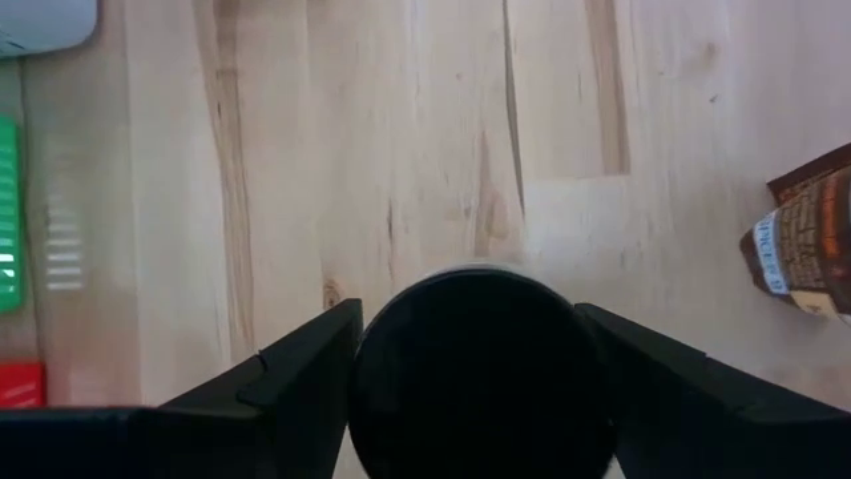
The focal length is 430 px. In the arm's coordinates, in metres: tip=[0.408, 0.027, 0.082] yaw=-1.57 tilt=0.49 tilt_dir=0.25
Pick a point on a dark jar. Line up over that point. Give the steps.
Dark jar: pixel (479, 366)
Spot straight below the gripper: (469, 318)
Gap right in the image: about 0.003 m
Gap up in the image: about -0.006 m
Image right, in the arm's axes = (cos(yaw), sin(yaw)) = (cos(-1.57), sin(-1.57)) = (0.001, -1.000)
Image up, in the arm's axes = (-sin(yaw), cos(yaw)) = (1.000, 0.001)
Move = gap right * image right + gap up * image up = 0.003 * (0.001, -1.000) + (-0.006) * (1.000, 0.001) = (-0.006, -0.003) m
Goal = tip + move = (0.408, 0.027) + (-0.006, -0.003) = (0.402, 0.024) m
Length of the move = sqrt((-0.006)^2 + (-0.003)^2) = 0.007 m
Lined up to begin with (within 0.02 m)? 0.007 < 0.02, so yes
